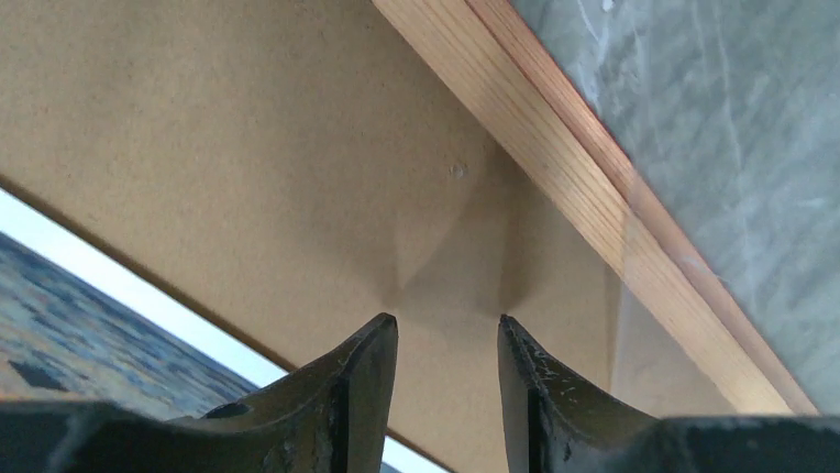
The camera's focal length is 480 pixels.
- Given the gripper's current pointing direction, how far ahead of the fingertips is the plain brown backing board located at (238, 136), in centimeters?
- 2.7 centimeters
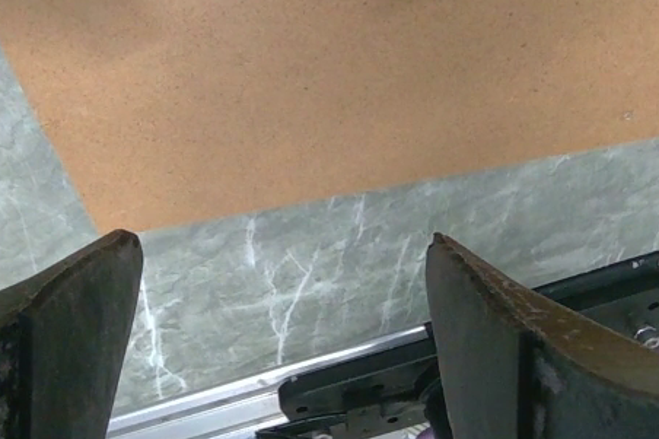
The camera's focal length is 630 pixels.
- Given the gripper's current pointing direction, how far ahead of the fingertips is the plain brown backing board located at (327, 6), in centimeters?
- 7.2 centimeters
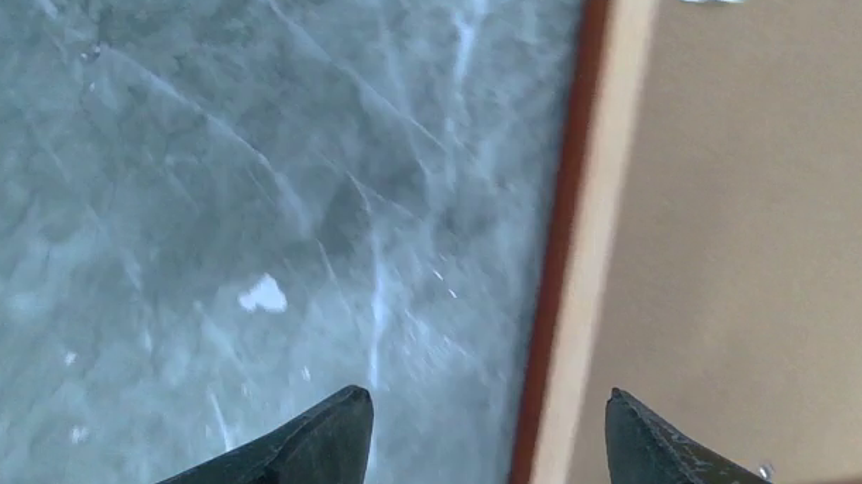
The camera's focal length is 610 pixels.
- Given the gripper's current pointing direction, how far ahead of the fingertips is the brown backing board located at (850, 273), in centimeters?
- 11.1 centimeters
